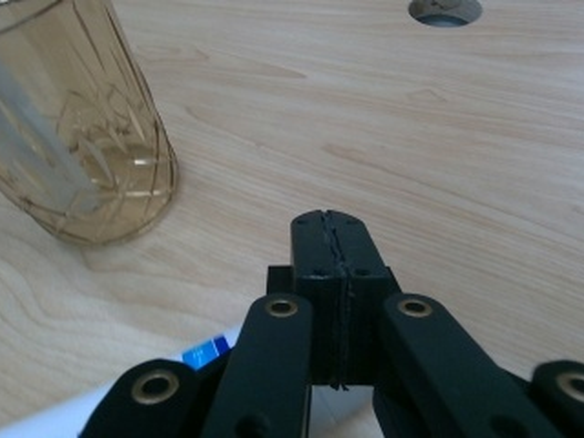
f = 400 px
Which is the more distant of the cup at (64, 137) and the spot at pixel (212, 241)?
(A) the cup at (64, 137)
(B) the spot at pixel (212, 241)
B
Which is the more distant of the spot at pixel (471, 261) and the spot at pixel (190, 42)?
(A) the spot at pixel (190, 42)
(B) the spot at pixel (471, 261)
A
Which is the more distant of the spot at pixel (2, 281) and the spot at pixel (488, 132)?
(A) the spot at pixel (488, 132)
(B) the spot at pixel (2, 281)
A
